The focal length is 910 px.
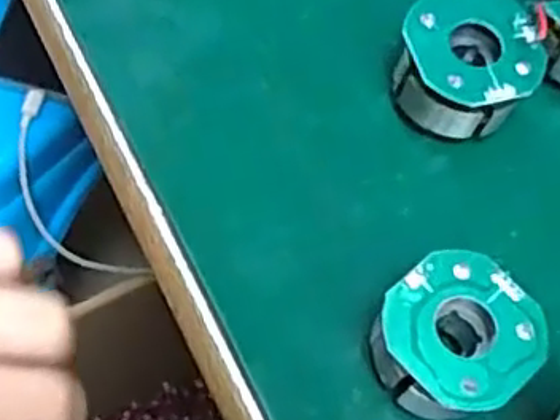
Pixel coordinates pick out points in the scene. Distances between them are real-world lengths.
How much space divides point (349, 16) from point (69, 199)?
438 mm

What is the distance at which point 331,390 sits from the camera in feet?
0.613

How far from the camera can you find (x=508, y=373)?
0.577 feet

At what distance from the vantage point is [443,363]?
174 mm

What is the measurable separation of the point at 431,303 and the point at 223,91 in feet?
0.244

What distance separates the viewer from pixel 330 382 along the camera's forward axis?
0.188m

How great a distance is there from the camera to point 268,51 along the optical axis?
0.228 m

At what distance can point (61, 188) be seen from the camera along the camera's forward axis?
2.058 ft

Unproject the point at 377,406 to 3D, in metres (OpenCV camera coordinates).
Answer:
(0.020, 0.041, 0.187)

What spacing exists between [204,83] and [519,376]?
0.100 metres

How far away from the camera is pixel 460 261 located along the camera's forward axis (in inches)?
7.29

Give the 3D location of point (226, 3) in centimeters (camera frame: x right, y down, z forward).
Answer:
(-1.4, -5.1, 23.2)

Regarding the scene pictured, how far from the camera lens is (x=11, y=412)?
194 mm

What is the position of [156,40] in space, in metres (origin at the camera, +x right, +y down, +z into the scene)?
(-0.030, -0.041, 0.223)

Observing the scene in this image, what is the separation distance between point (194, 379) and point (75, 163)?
354mm

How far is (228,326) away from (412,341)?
1.54 inches

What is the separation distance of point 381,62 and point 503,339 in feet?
0.272

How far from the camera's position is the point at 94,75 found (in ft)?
0.713
